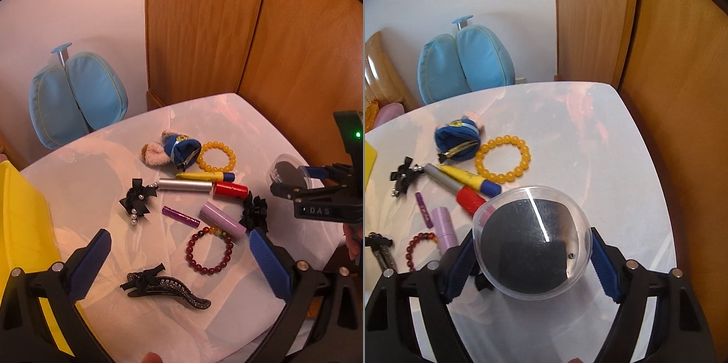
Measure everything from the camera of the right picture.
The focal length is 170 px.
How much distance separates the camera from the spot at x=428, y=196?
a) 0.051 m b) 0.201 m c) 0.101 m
b
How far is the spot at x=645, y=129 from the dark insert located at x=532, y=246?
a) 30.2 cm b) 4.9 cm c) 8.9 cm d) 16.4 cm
a
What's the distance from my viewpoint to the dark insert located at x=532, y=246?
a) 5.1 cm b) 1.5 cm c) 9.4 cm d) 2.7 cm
c
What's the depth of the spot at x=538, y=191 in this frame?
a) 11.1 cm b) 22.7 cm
a
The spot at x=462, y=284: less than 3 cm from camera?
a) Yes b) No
b
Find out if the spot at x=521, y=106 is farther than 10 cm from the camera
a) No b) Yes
b
